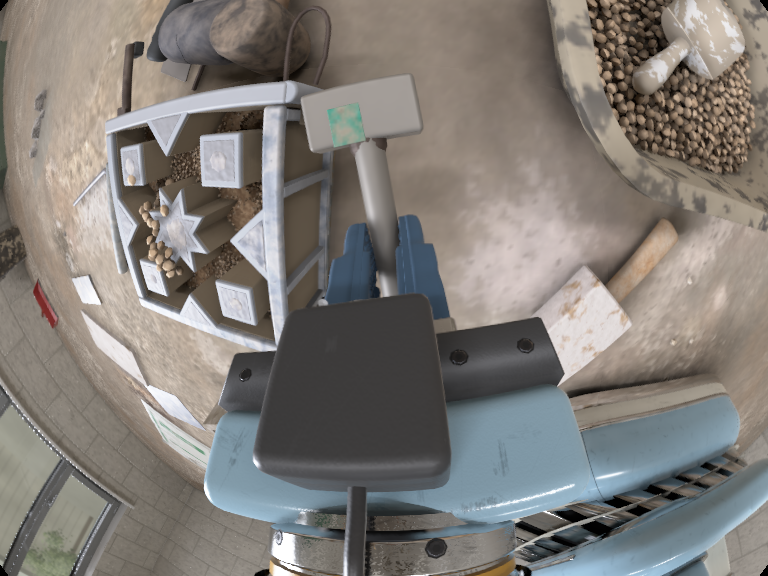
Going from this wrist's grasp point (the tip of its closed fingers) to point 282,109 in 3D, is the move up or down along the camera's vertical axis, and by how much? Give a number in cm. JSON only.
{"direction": "up", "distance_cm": 8.2}

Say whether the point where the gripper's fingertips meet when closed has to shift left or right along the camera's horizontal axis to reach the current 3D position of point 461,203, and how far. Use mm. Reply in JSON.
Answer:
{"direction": "right", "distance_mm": 72}

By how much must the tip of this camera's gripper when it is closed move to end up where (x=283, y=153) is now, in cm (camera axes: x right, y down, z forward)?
(-6.5, -5.9, 0.4)

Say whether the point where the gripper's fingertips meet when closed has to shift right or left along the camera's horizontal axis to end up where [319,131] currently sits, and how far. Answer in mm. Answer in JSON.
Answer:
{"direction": "left", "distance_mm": 33}

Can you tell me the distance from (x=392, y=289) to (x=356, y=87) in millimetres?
108

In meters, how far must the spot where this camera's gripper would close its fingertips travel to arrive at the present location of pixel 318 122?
0.073

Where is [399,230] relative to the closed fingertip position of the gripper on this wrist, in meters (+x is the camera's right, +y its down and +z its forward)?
(0.006, -0.002, -0.016)

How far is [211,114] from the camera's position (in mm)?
173

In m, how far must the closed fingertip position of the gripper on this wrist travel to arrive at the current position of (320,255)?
0.142

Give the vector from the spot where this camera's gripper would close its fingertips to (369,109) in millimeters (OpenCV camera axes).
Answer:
(-9, -60, -37)

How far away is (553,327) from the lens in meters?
0.255

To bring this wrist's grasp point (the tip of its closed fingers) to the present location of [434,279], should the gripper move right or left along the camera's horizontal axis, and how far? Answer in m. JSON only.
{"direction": "right", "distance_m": 0.017}

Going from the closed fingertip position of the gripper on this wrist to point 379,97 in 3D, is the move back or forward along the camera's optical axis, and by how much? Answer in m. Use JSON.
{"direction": "back", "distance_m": 0.040}

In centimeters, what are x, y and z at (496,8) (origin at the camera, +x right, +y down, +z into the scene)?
(9.9, -24.5, 14.9)

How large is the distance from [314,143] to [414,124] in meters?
0.050

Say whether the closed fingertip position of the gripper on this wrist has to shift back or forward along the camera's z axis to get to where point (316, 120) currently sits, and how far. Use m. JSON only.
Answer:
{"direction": "back", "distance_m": 0.034}

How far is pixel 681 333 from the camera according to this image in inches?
10.30

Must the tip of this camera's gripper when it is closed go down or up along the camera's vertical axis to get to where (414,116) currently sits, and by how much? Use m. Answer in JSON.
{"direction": "up", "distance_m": 0.056}

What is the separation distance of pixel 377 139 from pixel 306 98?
0.043m

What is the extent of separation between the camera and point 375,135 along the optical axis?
0.408 ft
